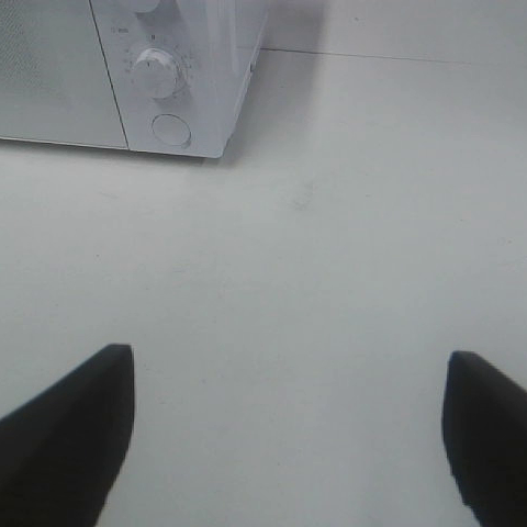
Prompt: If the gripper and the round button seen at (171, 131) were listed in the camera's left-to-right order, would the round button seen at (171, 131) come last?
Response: No

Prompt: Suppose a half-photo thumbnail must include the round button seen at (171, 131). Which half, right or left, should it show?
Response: Left

